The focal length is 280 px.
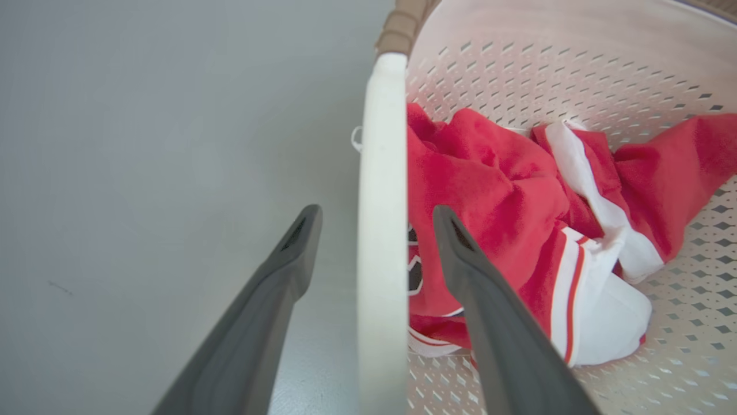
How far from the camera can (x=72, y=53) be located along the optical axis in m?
0.194

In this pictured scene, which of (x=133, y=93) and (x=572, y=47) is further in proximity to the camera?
(x=133, y=93)

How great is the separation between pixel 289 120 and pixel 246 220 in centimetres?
8.6

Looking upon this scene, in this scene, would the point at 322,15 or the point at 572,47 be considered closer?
the point at 572,47

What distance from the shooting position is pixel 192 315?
201mm

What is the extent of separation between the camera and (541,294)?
15.1 centimetres

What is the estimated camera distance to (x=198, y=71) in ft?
0.697

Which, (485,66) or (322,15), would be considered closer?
(485,66)

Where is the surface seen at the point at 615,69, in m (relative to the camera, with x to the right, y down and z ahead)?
(0.151, -0.078, 0.161)

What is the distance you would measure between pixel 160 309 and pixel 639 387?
1.093ft

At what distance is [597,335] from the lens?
174 millimetres

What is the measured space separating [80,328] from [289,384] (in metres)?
0.153

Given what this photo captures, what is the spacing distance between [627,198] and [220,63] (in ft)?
1.042

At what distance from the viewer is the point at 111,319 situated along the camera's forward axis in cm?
18.9

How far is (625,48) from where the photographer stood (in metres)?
0.149

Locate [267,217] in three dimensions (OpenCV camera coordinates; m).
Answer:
(-0.077, 0.015, 0.216)

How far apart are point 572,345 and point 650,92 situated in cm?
16.4

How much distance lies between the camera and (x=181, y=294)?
0.656 feet

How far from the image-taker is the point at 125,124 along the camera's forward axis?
19.9 cm

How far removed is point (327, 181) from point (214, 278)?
4.39 inches

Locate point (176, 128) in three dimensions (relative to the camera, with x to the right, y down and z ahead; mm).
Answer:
(-142, -52, 206)
